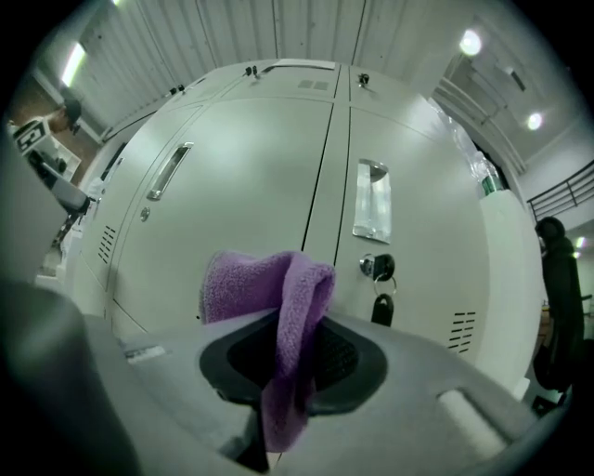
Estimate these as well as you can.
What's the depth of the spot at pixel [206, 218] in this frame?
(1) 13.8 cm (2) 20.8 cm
1
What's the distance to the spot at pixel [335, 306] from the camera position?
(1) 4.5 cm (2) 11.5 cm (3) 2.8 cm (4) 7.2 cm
2
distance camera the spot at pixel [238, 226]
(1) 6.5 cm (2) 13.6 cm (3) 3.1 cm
2
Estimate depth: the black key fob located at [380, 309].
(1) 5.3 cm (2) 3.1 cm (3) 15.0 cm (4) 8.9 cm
4
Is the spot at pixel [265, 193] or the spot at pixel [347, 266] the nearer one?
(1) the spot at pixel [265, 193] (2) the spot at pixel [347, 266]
2
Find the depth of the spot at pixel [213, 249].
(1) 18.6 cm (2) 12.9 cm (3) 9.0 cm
2
